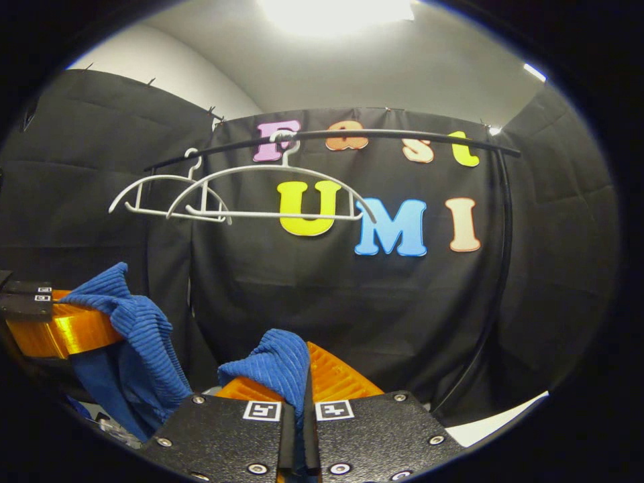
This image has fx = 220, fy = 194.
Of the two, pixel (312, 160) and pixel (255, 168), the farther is pixel (312, 160).
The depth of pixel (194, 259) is 37.5 inches.
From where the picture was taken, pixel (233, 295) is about 35.3 inches away.
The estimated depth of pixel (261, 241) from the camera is 37.1 inches.
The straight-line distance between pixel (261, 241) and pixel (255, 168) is 25.8 inches.
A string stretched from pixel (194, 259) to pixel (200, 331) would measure 17.1 inches.
